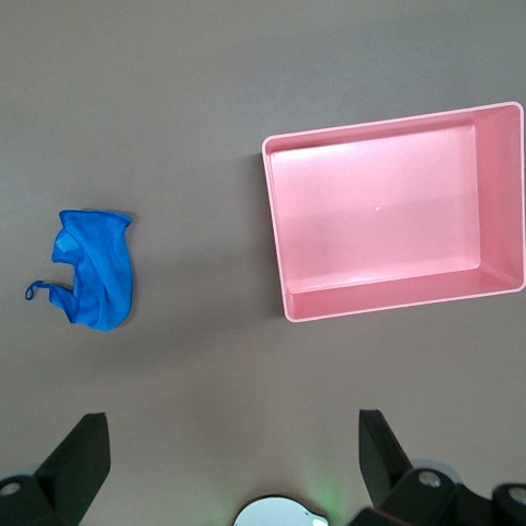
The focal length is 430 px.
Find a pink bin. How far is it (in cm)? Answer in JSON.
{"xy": [399, 213], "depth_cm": 63.0}
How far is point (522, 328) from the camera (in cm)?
66.9
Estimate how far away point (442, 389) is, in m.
0.690
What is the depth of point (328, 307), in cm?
59.4
